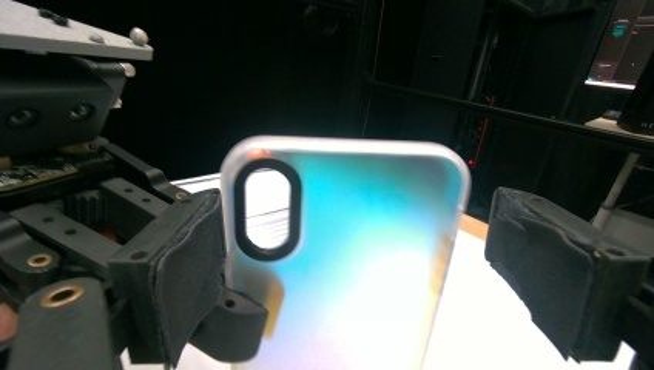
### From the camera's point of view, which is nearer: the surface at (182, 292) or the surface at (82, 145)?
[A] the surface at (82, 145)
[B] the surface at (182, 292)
[B]

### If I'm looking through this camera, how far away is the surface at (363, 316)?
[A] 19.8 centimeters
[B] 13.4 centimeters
[B]

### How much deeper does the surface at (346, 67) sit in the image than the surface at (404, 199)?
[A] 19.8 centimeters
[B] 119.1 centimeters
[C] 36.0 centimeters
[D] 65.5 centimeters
[B]

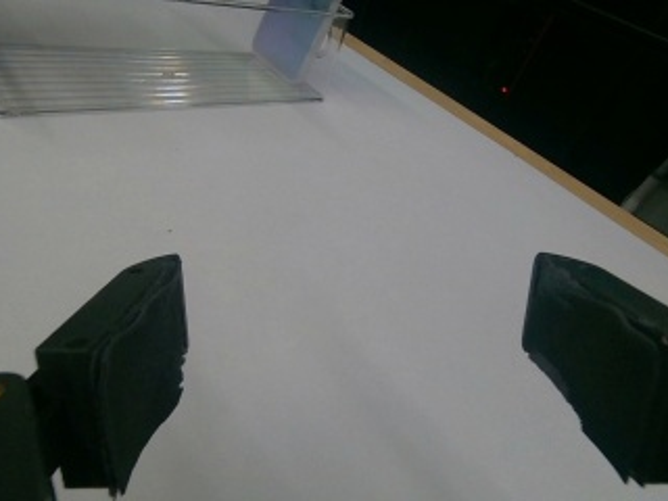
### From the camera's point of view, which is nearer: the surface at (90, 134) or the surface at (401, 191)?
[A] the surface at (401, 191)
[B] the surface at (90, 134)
[B]

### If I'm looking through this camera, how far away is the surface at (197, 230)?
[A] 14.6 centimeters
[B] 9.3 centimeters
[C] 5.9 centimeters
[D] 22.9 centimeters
[D]

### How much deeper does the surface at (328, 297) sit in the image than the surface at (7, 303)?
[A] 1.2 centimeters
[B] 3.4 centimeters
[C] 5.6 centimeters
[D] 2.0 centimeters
[C]

